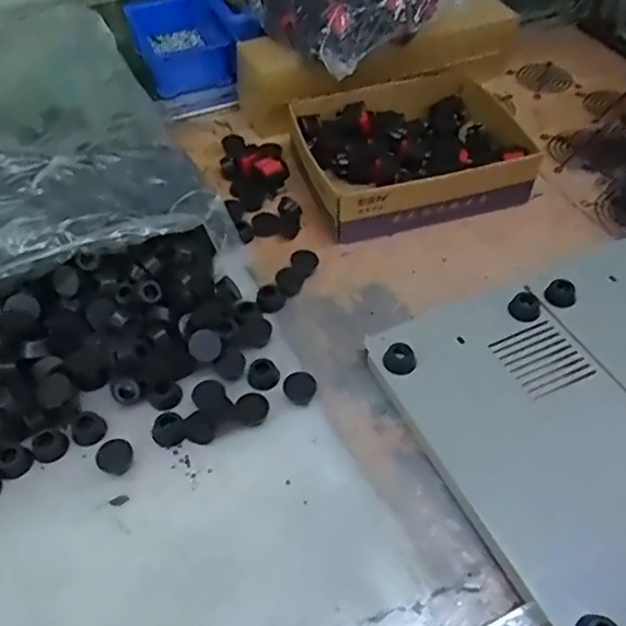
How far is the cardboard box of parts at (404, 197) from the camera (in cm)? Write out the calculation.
Opposite edges: (305, 180), (529, 136)
Physical size ≈ 22.6 cm
Size in the image = √((529 − 305)² + (180 − 136)²) = 228 px
Focal length ≈ 630 px
Distance = focal length × physical size / size in the image = 630 × 22.6 / 228 = 62.4 cm
